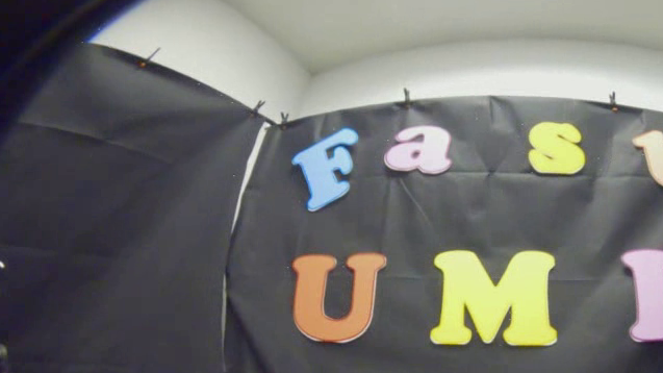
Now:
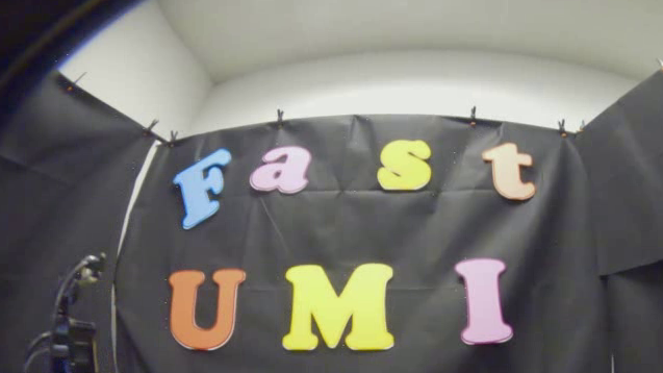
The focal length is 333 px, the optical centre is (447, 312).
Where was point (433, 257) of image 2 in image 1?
[595, 247]
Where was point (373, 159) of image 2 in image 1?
[520, 141]
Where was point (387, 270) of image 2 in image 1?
[549, 258]
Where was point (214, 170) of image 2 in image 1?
[340, 150]
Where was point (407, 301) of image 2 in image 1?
[571, 293]
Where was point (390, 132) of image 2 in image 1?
[534, 114]
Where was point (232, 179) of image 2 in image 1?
[362, 159]
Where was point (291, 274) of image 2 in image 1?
[441, 260]
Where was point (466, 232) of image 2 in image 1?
[627, 221]
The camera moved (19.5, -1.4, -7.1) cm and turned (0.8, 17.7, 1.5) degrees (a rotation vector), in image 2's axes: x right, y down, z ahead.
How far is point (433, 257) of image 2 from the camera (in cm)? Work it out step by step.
In image 1: (595, 247)
Lens distortion: too large to triangulate
Depth by eye ≈ 106.9 cm
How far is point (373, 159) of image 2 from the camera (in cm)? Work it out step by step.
In image 1: (520, 141)
Lens distortion: too large to triangulate
Depth by eye ≈ 109.0 cm
